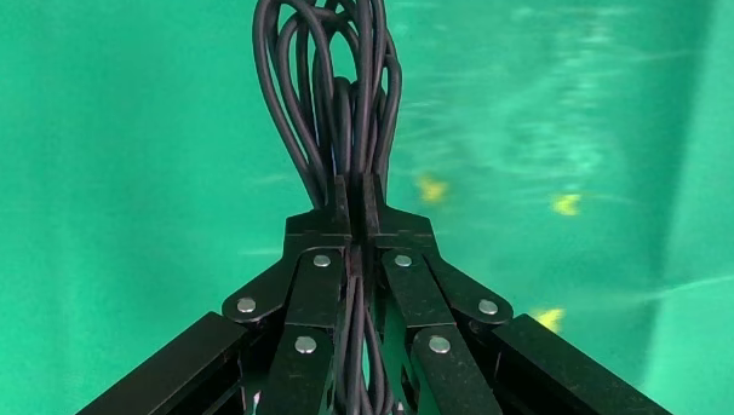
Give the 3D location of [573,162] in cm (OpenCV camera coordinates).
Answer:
(9.8, -2.2, 25.9)

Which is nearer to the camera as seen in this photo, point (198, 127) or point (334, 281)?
point (334, 281)

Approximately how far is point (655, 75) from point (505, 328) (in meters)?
0.19

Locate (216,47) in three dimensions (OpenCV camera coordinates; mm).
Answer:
(-80, -85, 271)

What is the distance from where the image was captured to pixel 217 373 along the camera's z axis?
92mm

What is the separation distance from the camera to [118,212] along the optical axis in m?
0.30

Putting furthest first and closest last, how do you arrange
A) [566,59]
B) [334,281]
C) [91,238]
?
[91,238], [566,59], [334,281]

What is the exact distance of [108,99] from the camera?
0.29 metres

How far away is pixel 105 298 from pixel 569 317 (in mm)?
270

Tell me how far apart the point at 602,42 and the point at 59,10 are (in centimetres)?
28.4

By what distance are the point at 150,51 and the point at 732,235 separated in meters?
0.30

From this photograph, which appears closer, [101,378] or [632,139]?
[632,139]

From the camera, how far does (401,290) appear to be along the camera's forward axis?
0.366 feet

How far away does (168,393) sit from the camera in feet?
0.27

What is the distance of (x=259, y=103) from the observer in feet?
0.90

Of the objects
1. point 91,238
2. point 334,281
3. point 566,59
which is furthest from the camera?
point 91,238

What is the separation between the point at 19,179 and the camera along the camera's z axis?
31.0 centimetres

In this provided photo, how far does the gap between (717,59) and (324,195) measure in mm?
193

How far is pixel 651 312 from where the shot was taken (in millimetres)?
272

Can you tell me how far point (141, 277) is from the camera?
313mm

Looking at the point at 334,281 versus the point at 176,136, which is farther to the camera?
the point at 176,136

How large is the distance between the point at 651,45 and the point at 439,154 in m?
0.10

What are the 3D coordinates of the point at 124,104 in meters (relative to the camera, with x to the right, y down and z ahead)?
(-0.138, -0.058, 0.287)
